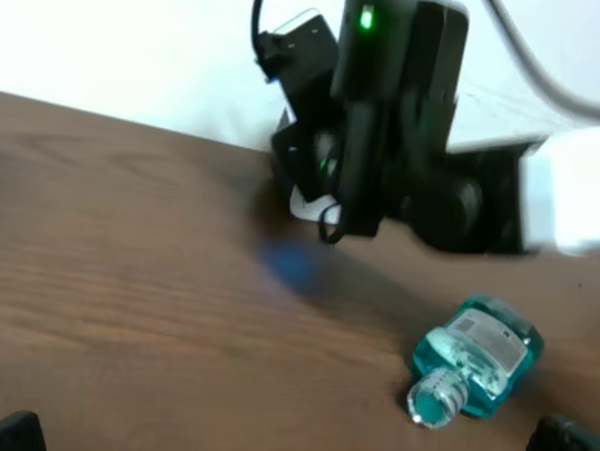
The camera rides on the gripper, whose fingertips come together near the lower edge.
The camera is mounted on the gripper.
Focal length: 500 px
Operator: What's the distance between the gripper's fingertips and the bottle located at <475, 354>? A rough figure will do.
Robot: About 0.31 metres
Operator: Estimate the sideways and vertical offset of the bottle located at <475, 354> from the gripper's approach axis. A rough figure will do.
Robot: Right 0.14 metres and down 0.15 metres
